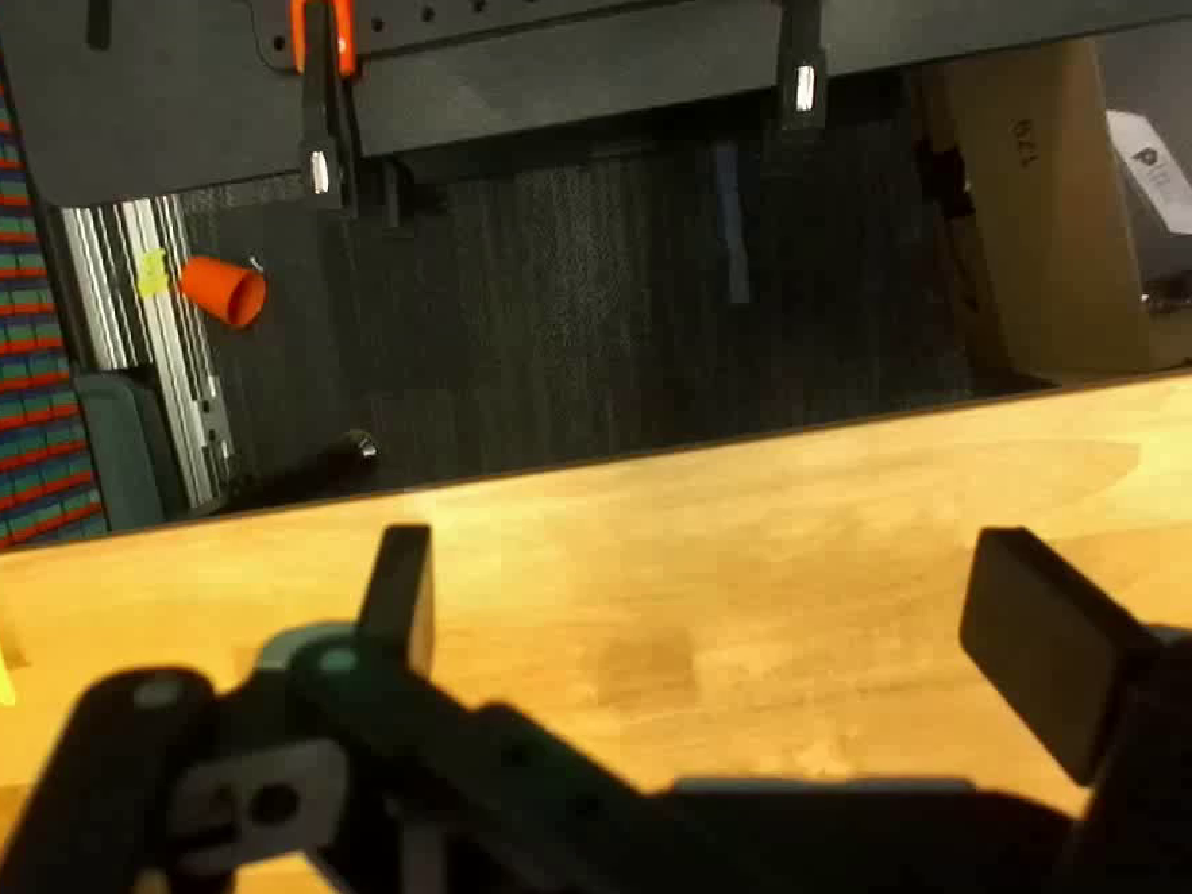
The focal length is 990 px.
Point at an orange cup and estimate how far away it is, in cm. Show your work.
Position in the image: (226, 288)
Edges: (182, 268), (261, 307)
Span in the image = √((261 - 182)² + (307 - 268)²) = 88 px
Actual span ≈ 11.1 cm
Depth = focal length · actual span / span in the image = 990 · 11.1 / 88 = 124.9 cm
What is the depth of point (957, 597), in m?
0.504
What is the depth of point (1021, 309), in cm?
91.7
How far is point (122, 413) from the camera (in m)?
1.266
